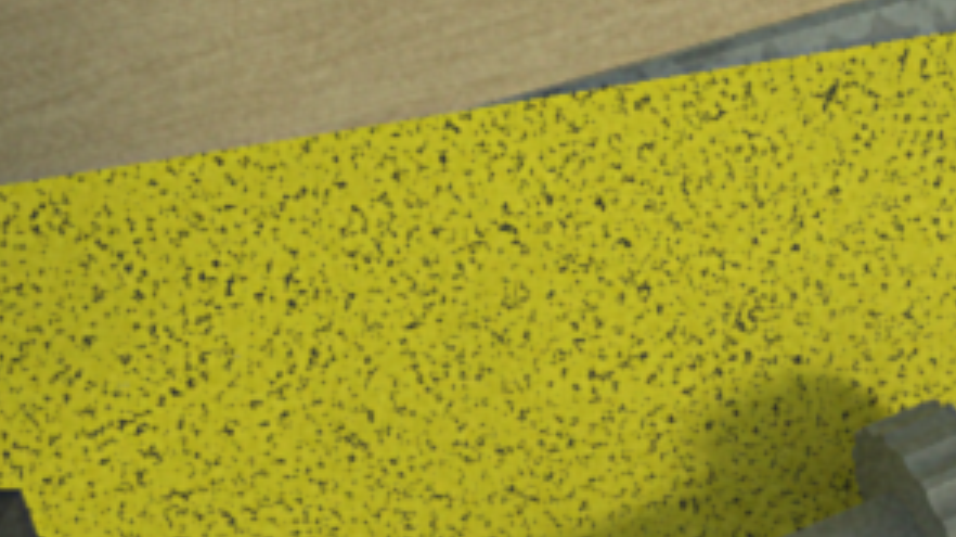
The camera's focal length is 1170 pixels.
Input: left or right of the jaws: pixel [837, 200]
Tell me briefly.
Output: Aligning the TCP with pixel [837, 200] requires a shift to the right.
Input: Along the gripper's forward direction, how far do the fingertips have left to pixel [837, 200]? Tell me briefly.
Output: Along where the gripper points, the separation between its tips and pixel [837, 200] is 134 mm.
